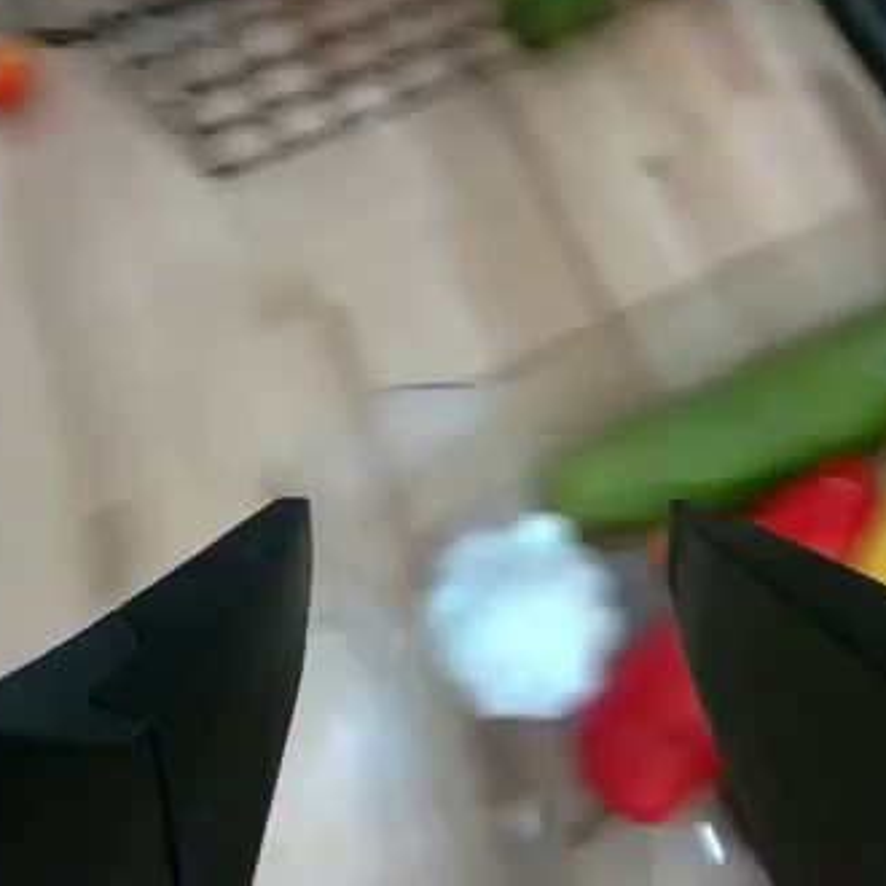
> Treated as a south-up map, would the red pepper at (643, 736) lie to the north of the cucumber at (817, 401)?
[a] no
[b] yes
b
> For an arm entering from the left edge of the camera's view, which of the cucumber or the red pepper at (643, 736) is first in line?
[a] the cucumber
[b] the red pepper
b
> If a detector's box slid from the red pepper at (643, 736) onto the cucumber by mistake, did it slide right or left?
[a] left
[b] right
b
